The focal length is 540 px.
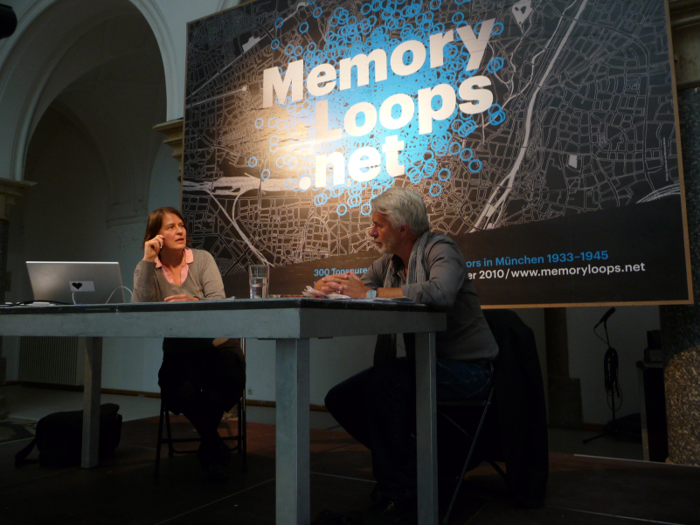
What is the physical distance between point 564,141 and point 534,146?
0.47ft

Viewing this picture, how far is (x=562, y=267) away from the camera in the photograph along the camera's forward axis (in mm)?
2559

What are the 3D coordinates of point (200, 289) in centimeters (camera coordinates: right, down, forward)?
(-73, 13, 264)

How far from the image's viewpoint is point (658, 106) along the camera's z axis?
242cm

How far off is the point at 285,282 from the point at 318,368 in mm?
2113

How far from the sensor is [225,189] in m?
3.73

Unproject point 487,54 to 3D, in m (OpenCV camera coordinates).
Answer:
(0.72, -1.09, 2.85)

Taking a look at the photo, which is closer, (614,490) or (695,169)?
(614,490)

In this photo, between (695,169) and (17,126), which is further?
(17,126)

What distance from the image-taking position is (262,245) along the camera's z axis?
3.55m

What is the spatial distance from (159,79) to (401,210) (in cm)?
538

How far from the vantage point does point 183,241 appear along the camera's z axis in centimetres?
260

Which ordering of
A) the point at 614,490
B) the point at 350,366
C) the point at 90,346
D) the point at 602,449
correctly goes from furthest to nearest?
the point at 350,366, the point at 602,449, the point at 90,346, the point at 614,490

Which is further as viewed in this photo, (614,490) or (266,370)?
(266,370)

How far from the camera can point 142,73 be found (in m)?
6.35

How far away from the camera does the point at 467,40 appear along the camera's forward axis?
291cm

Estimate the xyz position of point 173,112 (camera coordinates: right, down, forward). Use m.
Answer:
(-1.36, -1.15, 4.18)

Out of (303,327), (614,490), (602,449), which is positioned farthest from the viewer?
(602,449)

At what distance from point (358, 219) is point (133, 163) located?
183 inches

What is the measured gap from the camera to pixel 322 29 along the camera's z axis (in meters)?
3.45

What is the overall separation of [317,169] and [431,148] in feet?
2.51

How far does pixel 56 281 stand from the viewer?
6.27 ft

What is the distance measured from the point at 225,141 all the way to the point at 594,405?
3487 millimetres
